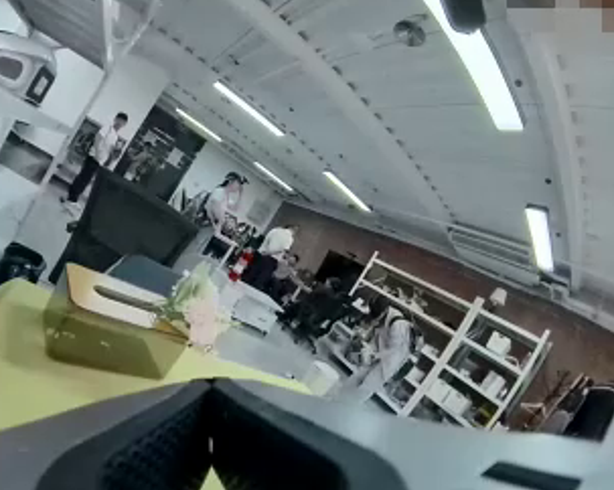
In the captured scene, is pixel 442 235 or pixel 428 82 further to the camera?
pixel 442 235

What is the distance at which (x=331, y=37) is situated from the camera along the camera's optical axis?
2.540 metres

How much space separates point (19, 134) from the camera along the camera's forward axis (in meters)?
3.480

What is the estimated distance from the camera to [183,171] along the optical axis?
4.554 m

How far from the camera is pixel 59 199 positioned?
10.935ft

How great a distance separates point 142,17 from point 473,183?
12.195ft

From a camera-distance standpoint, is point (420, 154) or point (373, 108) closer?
point (373, 108)

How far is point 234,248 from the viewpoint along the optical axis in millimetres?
4949

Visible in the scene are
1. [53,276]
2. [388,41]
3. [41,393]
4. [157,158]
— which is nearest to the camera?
[41,393]

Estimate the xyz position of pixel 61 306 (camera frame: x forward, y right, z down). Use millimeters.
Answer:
(311, -314, 88)

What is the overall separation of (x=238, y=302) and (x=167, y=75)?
12.883 ft

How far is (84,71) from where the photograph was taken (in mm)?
3774

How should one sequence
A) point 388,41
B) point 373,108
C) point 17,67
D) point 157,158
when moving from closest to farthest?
point 17,67 → point 388,41 → point 373,108 → point 157,158

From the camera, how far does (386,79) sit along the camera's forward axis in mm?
2786

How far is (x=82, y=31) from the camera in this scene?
2.960 feet

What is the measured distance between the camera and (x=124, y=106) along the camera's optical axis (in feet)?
13.713

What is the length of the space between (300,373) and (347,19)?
372.8cm

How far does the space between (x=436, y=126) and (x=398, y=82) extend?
0.639 metres

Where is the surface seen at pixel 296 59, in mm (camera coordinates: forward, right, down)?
(2833, -10, -1849)

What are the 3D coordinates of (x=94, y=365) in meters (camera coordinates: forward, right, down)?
(0.349, -0.291, 0.182)

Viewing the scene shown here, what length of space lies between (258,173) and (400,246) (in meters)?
2.694

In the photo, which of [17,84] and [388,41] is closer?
[17,84]

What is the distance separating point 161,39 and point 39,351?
16.381 ft
